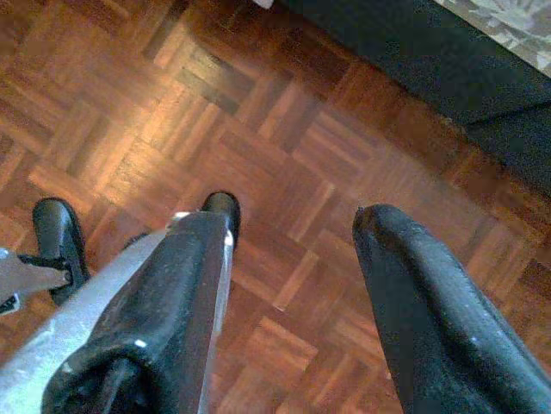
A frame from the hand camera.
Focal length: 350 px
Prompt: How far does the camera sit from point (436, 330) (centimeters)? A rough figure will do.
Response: It's about 6 cm away.

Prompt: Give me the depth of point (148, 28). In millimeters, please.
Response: Roughly 616 mm from the viewpoint.

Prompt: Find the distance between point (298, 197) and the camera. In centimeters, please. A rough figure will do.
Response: Depth: 66 cm.

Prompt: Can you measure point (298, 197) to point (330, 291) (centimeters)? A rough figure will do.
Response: I get 20 cm.

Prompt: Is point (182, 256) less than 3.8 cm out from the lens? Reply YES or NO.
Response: NO

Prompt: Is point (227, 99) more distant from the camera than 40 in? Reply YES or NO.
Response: NO

